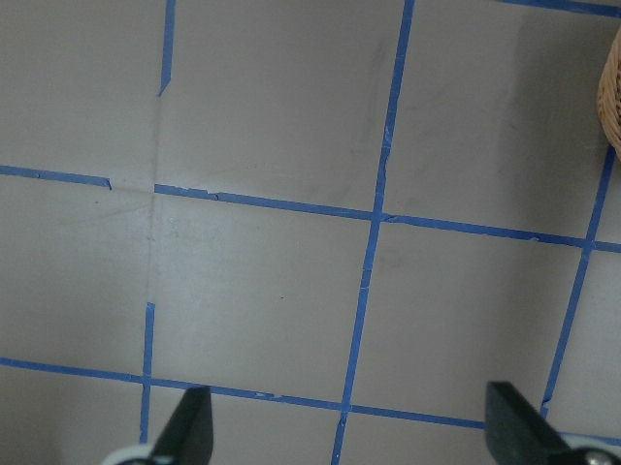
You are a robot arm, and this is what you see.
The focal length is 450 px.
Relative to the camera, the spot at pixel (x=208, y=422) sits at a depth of 0.141m.
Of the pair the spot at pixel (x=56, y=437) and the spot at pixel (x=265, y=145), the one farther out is the spot at pixel (x=56, y=437).
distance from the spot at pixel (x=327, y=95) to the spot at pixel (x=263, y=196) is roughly 0.128m
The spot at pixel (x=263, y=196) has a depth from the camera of 0.499m.
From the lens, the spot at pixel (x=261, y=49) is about 0.468m away.
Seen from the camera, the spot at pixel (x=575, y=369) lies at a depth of 0.527m.
